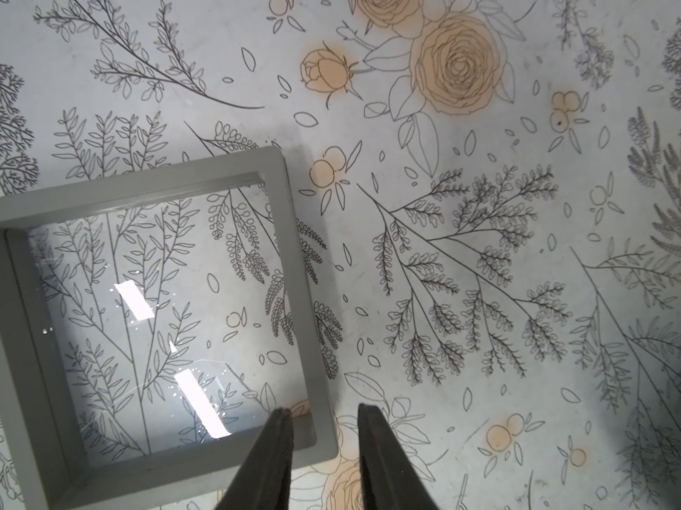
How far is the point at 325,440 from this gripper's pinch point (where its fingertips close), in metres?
0.018

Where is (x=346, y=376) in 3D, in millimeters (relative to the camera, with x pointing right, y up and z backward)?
(2, -49, -124)

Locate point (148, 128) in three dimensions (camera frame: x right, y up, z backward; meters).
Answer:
(-0.076, 0.047, -0.108)

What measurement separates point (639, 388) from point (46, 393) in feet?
0.843

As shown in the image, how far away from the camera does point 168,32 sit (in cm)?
10.7

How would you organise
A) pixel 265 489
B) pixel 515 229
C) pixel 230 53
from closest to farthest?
pixel 265 489 < pixel 230 53 < pixel 515 229

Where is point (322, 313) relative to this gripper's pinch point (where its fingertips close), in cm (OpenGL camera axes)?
(-0.1, 2.7, -2.7)

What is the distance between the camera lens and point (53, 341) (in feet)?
0.345

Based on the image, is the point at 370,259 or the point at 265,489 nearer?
the point at 265,489

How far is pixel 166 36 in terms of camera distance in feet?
0.353

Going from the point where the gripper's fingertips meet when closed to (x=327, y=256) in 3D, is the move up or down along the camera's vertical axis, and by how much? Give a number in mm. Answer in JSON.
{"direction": "up", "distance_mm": 50}

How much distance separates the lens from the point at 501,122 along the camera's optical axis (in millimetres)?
129

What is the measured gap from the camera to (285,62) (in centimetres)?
11.4

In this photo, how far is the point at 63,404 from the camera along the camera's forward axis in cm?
10.5

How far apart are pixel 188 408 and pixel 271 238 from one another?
75 mm

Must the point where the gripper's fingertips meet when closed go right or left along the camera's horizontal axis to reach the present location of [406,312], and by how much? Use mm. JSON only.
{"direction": "right", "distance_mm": 35}

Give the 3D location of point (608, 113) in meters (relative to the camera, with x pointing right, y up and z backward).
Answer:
(0.118, 0.059, -0.136)

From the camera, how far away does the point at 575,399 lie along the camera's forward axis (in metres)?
0.141

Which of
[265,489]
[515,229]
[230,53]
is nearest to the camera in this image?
[265,489]

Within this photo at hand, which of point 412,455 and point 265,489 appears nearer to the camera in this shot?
point 265,489

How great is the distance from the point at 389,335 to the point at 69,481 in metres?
0.137

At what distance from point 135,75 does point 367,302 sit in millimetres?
127

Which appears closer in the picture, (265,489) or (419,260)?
(265,489)

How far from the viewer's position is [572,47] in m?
0.132

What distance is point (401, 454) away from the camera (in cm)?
7.2

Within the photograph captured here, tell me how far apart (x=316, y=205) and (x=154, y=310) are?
0.254ft

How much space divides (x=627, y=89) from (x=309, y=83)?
14.1 centimetres
